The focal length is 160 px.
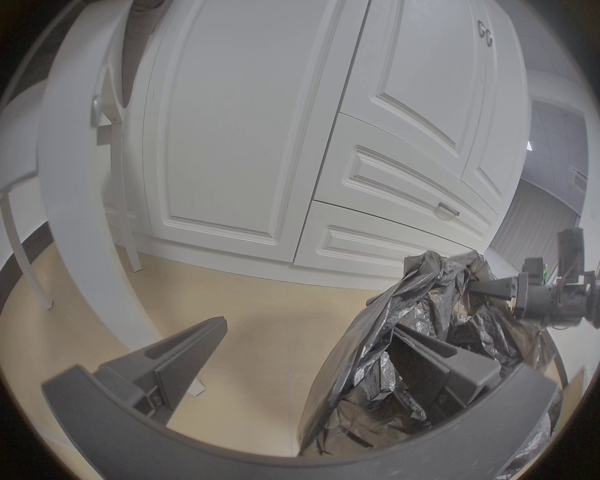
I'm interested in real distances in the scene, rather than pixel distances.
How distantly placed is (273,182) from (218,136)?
143 mm

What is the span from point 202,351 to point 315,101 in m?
0.363

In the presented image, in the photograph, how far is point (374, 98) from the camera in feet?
0.764

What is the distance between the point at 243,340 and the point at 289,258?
22.7 cm

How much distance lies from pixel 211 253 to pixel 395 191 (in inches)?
19.43

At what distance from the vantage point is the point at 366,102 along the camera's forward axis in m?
0.238

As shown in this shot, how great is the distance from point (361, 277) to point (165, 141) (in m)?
0.631

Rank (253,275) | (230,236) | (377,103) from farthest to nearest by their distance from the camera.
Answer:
(253,275), (230,236), (377,103)

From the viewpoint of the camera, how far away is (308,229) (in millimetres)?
381

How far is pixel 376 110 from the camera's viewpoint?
0.806ft

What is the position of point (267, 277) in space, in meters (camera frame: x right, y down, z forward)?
(-0.094, 0.110, 0.468)

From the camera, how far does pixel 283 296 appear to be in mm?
436

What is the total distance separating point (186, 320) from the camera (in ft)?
0.970

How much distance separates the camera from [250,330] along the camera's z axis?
32.6 cm

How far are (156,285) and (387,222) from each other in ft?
2.050

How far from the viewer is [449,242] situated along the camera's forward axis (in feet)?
1.430

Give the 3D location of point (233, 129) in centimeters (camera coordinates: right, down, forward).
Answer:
(-12.3, -20.9, 25.4)

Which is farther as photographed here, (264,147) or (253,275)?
(253,275)

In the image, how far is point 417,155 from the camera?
29.1cm

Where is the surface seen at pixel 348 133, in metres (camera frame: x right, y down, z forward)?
(0.095, -0.207, 0.270)

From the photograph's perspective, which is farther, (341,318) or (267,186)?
(341,318)

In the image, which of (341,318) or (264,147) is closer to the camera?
(264,147)

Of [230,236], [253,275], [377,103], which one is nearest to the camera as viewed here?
[377,103]
